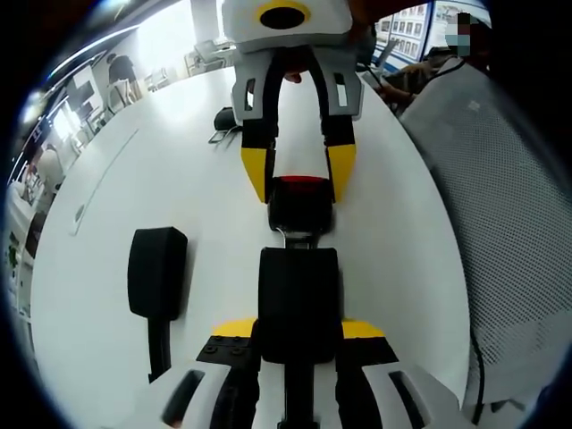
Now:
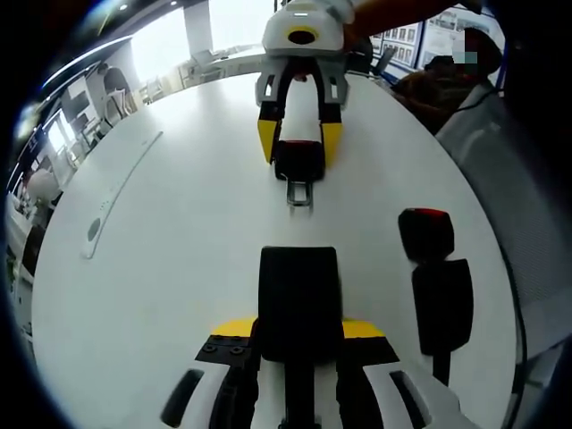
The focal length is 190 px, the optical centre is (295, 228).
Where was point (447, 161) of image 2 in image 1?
[402, 140]
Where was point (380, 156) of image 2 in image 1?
[302, 136]
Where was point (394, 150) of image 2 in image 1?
hidden
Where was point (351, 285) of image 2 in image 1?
[212, 258]
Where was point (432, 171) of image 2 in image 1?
[370, 148]
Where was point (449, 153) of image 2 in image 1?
[411, 133]
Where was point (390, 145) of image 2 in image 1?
hidden
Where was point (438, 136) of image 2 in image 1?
[403, 116]
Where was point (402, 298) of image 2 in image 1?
hidden
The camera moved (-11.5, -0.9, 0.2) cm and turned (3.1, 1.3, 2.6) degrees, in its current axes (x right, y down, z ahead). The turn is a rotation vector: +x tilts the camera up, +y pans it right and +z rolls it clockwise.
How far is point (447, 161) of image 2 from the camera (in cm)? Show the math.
Match in image 1: (402, 140)
Lens distortion: too large to triangulate
Estimated depth ≈ 23.4 cm
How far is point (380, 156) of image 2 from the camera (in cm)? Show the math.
Match in image 1: (302, 136)
Lens distortion: too large to triangulate
Estimated depth ≈ 22.3 cm
